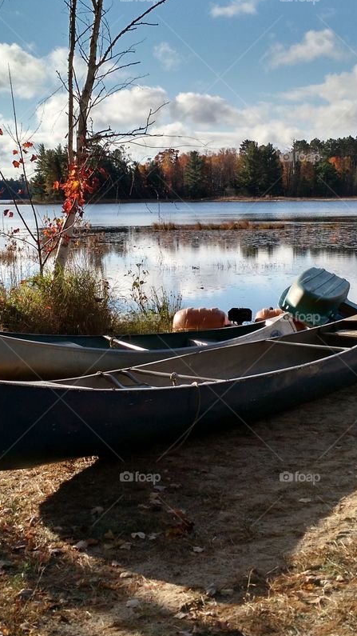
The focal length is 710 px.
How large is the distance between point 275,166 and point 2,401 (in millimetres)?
69255

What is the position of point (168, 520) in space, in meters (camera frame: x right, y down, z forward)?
(-0.06, 1.27, 4.57)

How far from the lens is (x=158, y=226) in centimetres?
3774

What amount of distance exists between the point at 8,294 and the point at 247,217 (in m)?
38.6

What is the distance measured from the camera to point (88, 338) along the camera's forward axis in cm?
763

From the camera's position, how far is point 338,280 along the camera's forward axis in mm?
9964

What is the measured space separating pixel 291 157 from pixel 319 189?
4647mm

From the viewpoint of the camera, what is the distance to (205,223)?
38.2 meters

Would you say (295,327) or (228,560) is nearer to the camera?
(228,560)

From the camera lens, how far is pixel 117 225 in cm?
4056

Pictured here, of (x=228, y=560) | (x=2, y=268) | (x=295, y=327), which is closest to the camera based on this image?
(x=228, y=560)

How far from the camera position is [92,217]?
50681mm

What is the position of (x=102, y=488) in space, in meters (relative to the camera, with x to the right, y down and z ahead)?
(-0.53, 1.19, 5.08)

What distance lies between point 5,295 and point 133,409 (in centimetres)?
475

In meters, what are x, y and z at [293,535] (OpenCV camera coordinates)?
(0.69, 1.30, 4.33)

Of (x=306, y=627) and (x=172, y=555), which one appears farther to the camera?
(x=172, y=555)

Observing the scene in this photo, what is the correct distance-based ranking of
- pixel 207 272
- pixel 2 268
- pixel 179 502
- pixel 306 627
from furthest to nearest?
1. pixel 207 272
2. pixel 2 268
3. pixel 179 502
4. pixel 306 627

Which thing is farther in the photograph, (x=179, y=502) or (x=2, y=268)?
(x=2, y=268)

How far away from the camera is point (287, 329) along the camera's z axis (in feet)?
26.3

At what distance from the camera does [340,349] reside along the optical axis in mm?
7329

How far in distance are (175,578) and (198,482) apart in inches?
51.5

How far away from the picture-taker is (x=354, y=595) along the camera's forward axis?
143 inches

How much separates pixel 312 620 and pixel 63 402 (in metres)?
1.95
